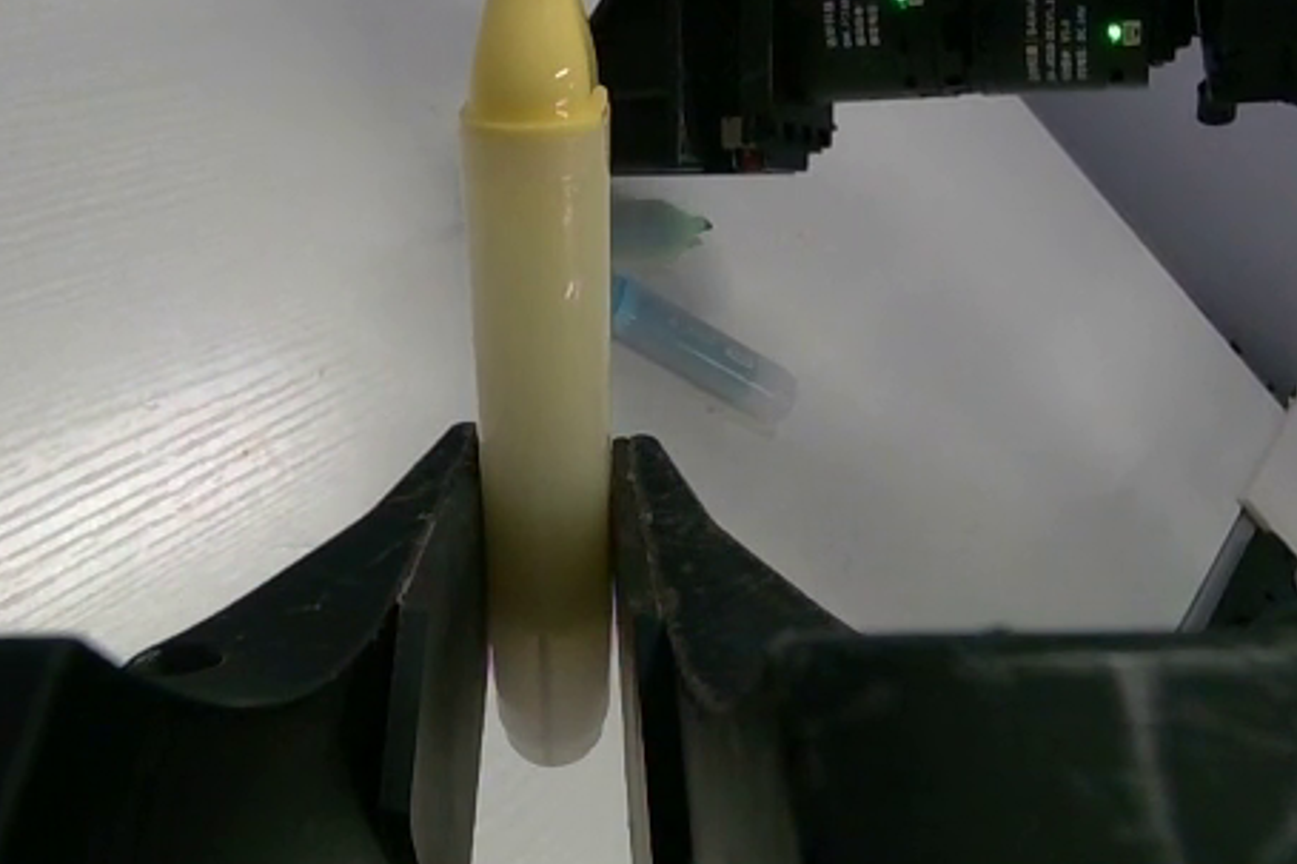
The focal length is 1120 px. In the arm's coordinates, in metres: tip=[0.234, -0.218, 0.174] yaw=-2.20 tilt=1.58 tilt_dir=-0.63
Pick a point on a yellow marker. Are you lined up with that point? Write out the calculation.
Yellow marker: at (537, 115)
Spot straight below the gripper: (232, 794)
Offset right in the image ~ -0.028 m, after correcting for the viewing angle (in raw pixels, the point is right of the landing spot)
Offset up in the image ~ -0.001 m
Image right, in the arm's axes = (cos(yaw), sin(yaw)) = (cos(-2.20), sin(-2.20)) = (-0.589, -0.808)
Image up, in the arm's axes = (-sin(yaw), cos(yaw)) = (0.808, -0.589)
Move = offset right * image right + offset up * image up = -0.028 * (-0.589, -0.808) + (-0.001) * (0.808, -0.589) = (0.016, 0.023) m
Goal = tip + move = (0.234, -0.218) + (0.016, 0.023) = (0.250, -0.195) m
Length of the move = sqrt(0.016**2 + 0.023**2) = 0.028 m
Lined up (within 0.02 m)? 0.028 >= 0.02, so no
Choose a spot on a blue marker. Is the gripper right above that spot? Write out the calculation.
Blue marker: at (677, 340)
Spot straight below the gripper: (232, 794)
Offset right in the image ~ 0.123 m
Offset up in the image ~ 0.175 m
Image right, in the arm's axes = (cos(yaw), sin(yaw)) = (cos(-2.20), sin(-2.20)) = (-0.589, -0.808)
Image up, in the arm's axes = (-sin(yaw), cos(yaw)) = (0.808, -0.589)
Move = offset right * image right + offset up * image up = 0.123 * (-0.589, -0.808) + 0.175 * (0.808, -0.589) = (0.069, -0.202) m
Goal = tip + move = (0.234, -0.218) + (0.069, -0.202) = (0.303, -0.420) m
Length of the move = sqrt(0.069**2 + (-0.202)**2) = 0.213 m
Lined up (within 0.02 m)? 0.213 >= 0.02, so no
